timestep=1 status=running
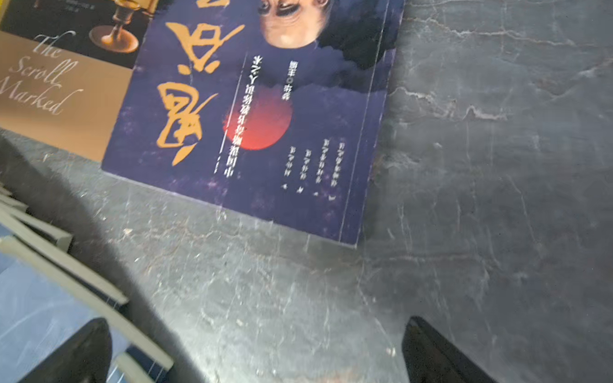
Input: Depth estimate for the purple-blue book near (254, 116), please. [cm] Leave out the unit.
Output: 16.9
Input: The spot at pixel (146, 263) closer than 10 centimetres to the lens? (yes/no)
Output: No.
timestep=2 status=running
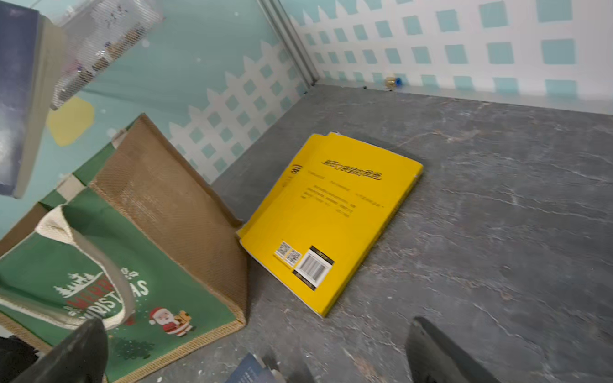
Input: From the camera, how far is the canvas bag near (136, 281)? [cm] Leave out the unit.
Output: 34.0
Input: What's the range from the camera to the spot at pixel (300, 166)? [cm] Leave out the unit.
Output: 49.9
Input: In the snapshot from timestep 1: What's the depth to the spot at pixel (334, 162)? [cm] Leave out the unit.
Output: 16.1
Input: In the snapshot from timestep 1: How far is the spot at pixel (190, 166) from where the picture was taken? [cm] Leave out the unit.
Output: 16.5
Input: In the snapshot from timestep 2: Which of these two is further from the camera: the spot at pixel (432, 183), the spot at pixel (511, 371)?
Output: spot at pixel (432, 183)
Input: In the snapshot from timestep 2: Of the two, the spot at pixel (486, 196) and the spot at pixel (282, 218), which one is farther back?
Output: spot at pixel (282, 218)
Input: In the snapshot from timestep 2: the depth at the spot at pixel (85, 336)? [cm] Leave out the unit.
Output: 8.2
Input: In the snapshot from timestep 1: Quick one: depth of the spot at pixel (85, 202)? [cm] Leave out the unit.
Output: 20.7
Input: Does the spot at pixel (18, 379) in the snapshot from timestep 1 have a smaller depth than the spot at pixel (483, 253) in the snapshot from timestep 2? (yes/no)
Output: Yes.
